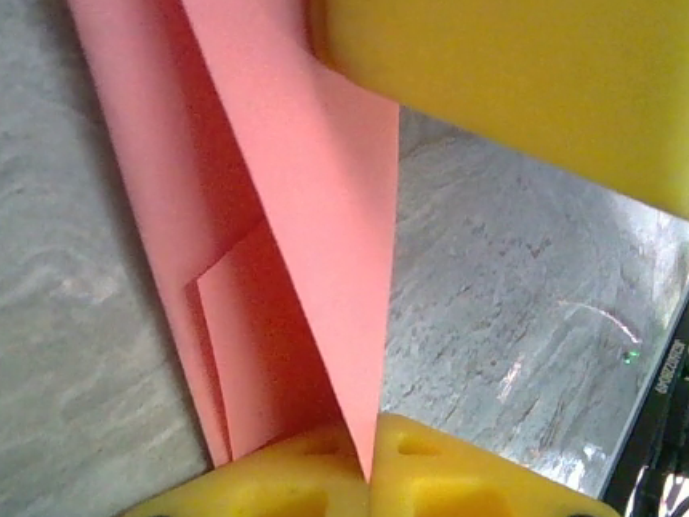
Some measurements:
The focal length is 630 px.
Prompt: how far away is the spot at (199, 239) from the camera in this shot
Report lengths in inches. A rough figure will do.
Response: 3 in.

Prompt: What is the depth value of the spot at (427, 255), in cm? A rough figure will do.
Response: 11 cm.

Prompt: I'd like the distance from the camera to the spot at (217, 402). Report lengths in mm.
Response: 75 mm.

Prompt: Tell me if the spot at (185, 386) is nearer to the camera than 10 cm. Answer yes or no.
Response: Yes.

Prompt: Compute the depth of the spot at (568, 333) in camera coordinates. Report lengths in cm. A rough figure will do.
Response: 19 cm.

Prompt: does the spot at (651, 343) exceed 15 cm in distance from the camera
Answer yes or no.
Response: Yes.

